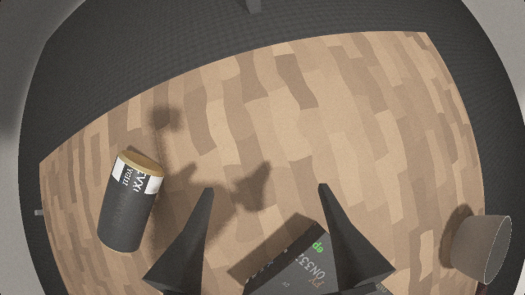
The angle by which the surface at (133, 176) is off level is 33°.
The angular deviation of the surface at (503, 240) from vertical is 1°.
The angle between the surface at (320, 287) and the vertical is 90°.
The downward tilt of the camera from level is 80°.
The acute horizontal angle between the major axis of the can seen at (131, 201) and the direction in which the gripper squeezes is 63°.
